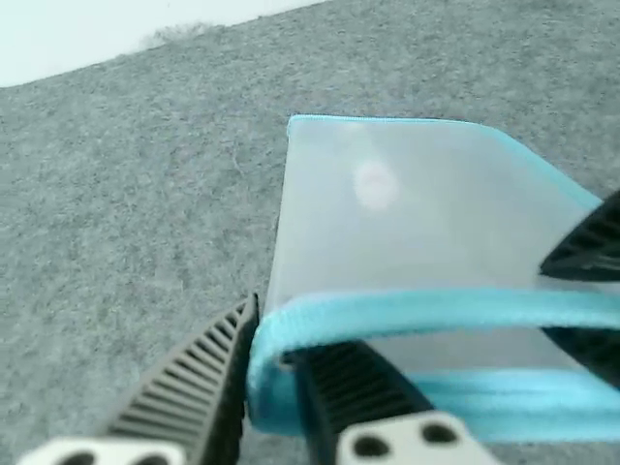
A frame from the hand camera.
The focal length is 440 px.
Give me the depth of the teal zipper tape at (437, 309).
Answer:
9.4 centimeters.
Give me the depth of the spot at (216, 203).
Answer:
26.5 centimeters.
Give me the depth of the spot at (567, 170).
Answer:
26.0 centimeters.
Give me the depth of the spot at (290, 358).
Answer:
10.0 centimeters.
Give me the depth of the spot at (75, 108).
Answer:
33.2 centimeters.
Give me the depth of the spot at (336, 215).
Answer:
20.5 centimeters.
